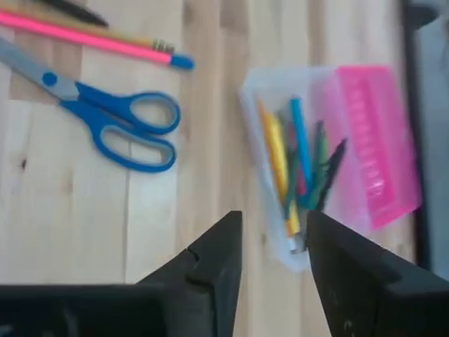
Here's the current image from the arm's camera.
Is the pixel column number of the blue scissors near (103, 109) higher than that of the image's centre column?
No

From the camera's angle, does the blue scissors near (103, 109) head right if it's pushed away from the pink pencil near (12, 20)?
Yes

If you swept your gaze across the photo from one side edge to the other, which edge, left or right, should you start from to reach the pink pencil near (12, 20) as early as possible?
Left

